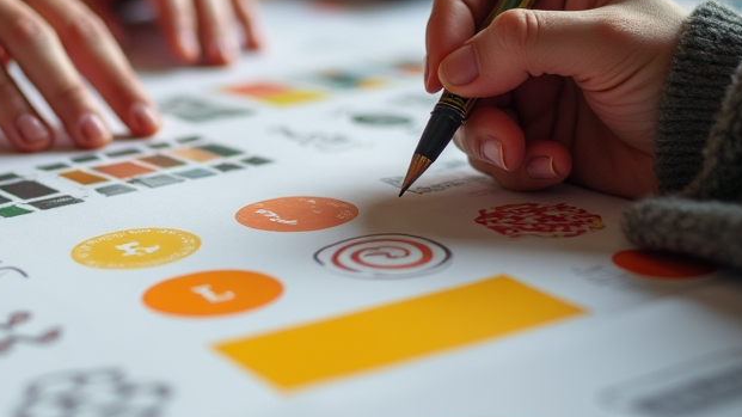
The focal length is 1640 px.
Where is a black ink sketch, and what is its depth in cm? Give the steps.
Pixel: (90, 404)
Edges: (12, 412), (172, 396)
Size in pixels = √((172 - 12)² + (412 - 396)²) = 161 px
Actual size ≈ 4.3 cm
Distance = focal length · actual size / size in pixels = 1640 · 4.3 / 161 = 43.8 cm
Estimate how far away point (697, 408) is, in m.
0.43
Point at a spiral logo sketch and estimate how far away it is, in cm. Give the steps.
Pixel: (385, 257)
Edges: (313, 257), (452, 256)
Size in pixels = √((452 - 313)² + (257 - 256)²) = 139 px
Actual size ≈ 4.5 cm
Distance = focal length · actual size / size in pixels = 1640 · 4.5 / 139 = 53.1 cm
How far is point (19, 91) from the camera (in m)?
0.68
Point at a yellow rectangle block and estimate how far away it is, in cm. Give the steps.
Pixel: (396, 333)
Edges: (227, 356), (580, 308)
Size in pixels = √((580 - 227)² + (356 - 308)²) = 356 px
Actual size ≈ 10.3 cm
Distance = focal length · actual size / size in pixels = 1640 · 10.3 / 356 = 47.4 cm
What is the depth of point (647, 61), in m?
0.57
